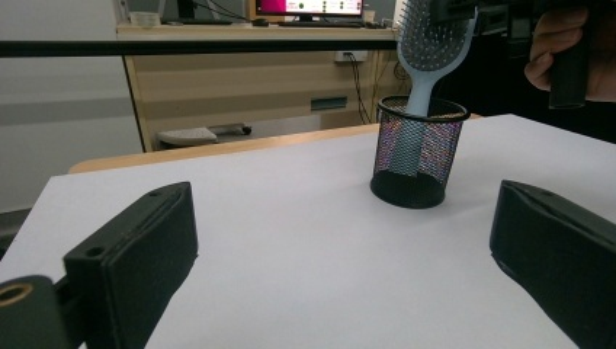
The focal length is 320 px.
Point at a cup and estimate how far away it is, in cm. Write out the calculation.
Pixel: (411, 170)
Edges: (376, 149), (453, 156)
Size in the image = √((453 − 376)² + (156 − 149)²) = 77 px
True size ≈ 7.4 cm
Depth = focal length × true size / size in the image = 320 × 7.4 / 77 = 30.8 cm
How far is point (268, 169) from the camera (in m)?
0.40
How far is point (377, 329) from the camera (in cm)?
19.6
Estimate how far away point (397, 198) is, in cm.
32.4
